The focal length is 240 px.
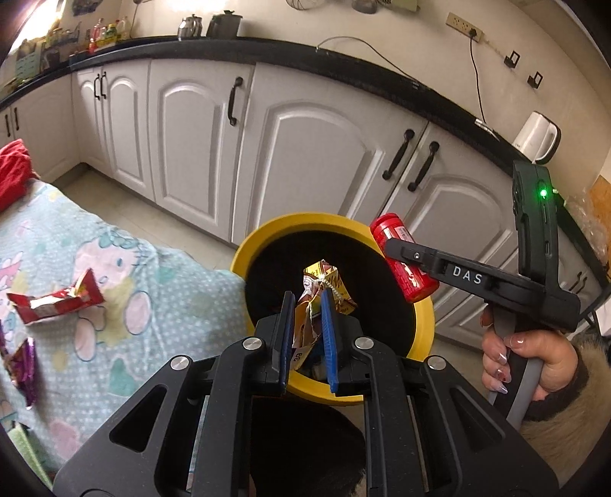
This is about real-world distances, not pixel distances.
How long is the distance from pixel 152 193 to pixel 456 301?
3.970 ft

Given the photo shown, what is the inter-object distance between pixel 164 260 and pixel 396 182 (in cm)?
47.7

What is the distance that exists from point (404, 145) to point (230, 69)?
1.425ft

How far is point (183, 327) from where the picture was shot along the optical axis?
0.15 metres

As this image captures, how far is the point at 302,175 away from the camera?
56.1 cm

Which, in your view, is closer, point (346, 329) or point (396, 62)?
point (346, 329)

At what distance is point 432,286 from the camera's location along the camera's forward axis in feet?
0.60

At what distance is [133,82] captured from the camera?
50.0 cm

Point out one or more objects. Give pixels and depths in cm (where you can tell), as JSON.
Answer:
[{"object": "purple wrapper", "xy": [25, 367]}, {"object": "patterned cloth", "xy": [134, 275], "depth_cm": 16.0}, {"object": "red wrapper", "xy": [57, 302]}, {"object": "red candy tube", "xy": [412, 284], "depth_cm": 19.0}, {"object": "crumpled yellow snack wrapper", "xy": [332, 285]}, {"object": "black counter", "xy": [344, 61], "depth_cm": 34.3}]

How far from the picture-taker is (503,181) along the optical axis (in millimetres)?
377

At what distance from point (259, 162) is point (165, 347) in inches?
20.61

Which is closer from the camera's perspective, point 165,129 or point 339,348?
point 339,348

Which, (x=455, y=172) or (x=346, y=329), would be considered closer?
(x=346, y=329)

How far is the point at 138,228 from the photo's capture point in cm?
84.7

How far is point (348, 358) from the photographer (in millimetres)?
75

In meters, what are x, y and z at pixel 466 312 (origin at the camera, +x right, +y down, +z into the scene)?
(0.559, 0.239, 0.652)

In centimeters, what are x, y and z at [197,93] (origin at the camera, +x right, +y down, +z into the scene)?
(-29.0, -40.4, 48.9)

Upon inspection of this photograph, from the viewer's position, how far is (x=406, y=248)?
189mm
